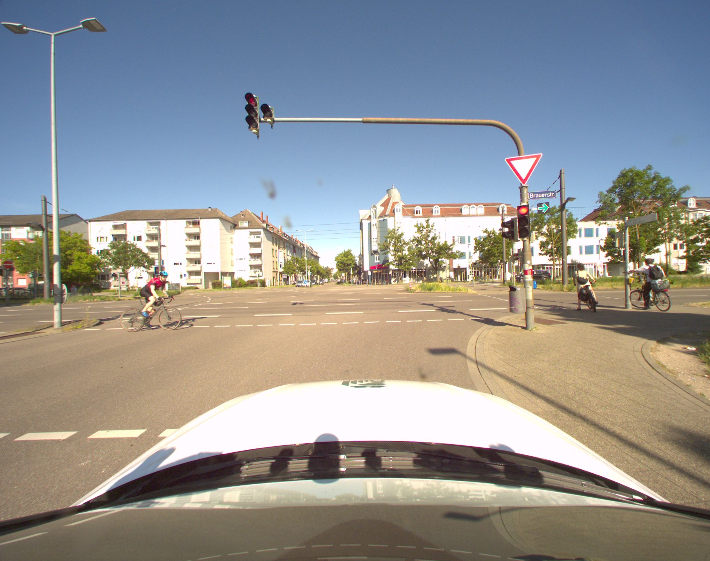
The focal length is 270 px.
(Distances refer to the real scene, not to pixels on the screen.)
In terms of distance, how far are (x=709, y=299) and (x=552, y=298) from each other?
6.15 meters

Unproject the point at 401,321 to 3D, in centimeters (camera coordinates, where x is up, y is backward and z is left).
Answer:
(-137, -870, -137)

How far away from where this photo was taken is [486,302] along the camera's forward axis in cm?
1322

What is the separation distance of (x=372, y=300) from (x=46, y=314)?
1779 centimetres

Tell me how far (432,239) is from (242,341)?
46666 millimetres

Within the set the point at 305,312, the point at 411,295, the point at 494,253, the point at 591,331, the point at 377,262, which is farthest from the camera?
the point at 377,262

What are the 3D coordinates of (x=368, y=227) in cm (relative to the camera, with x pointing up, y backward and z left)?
(1089, -5739, -187)

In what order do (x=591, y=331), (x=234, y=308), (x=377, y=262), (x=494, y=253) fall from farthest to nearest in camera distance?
(x=377, y=262) → (x=494, y=253) → (x=234, y=308) → (x=591, y=331)

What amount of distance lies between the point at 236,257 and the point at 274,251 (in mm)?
11694

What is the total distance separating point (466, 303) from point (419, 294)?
5.92 m

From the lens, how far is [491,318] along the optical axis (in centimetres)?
858

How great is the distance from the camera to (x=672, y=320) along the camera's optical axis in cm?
712

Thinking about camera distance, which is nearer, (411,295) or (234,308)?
(234,308)

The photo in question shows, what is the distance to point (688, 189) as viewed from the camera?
17014 millimetres

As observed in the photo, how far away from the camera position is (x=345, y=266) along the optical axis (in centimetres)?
7456

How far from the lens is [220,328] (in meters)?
8.23

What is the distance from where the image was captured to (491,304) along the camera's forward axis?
12.4 m

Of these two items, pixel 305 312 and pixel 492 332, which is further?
pixel 305 312

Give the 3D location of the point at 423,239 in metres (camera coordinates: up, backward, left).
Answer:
(7.47, -50.28, -11.96)

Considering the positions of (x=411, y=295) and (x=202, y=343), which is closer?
(x=202, y=343)

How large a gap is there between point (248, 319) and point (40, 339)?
17.3 feet

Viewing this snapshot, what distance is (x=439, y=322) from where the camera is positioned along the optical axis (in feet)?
26.9

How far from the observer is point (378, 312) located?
10710 millimetres
